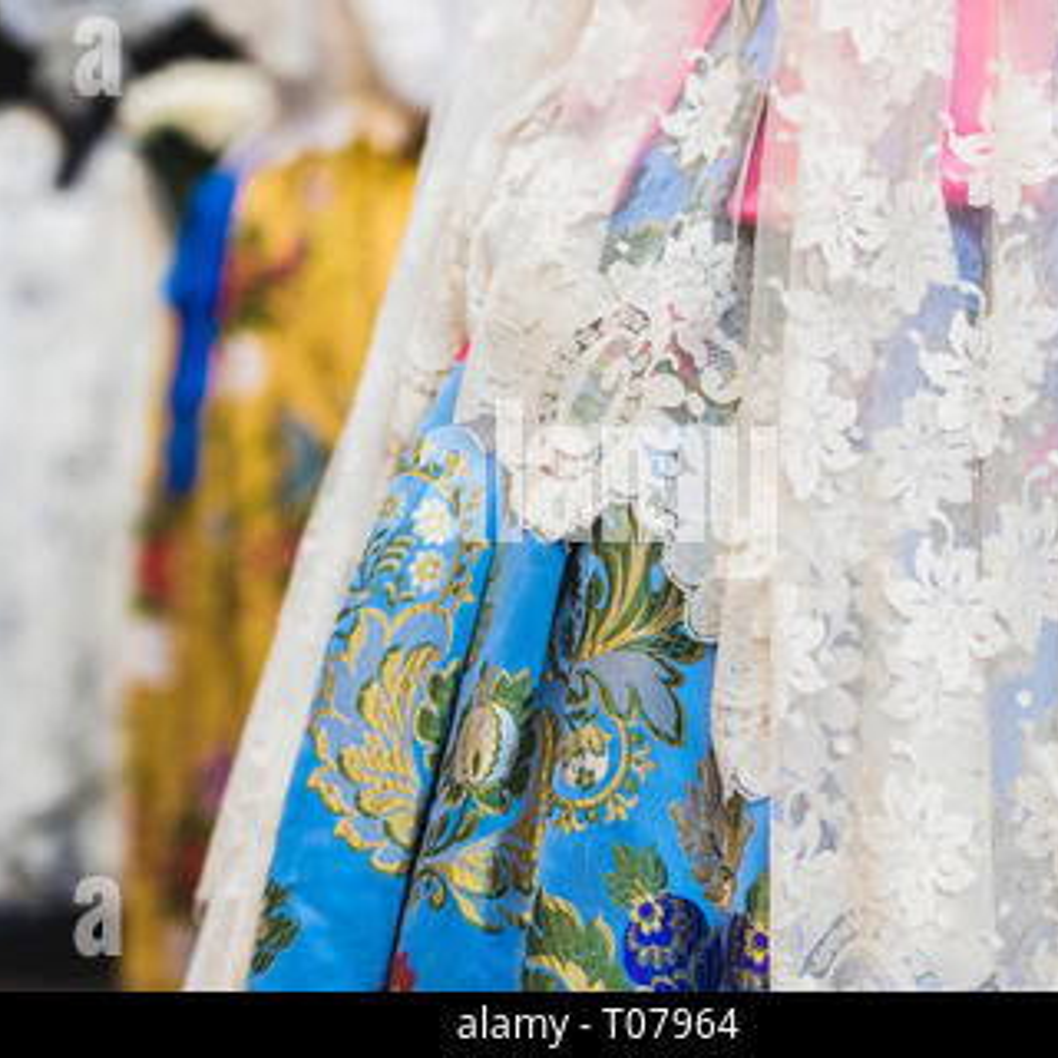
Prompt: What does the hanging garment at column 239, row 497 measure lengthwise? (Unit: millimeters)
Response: Approximately 850 millimeters.

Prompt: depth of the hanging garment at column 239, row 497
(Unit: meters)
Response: 2.00 meters from the camera.

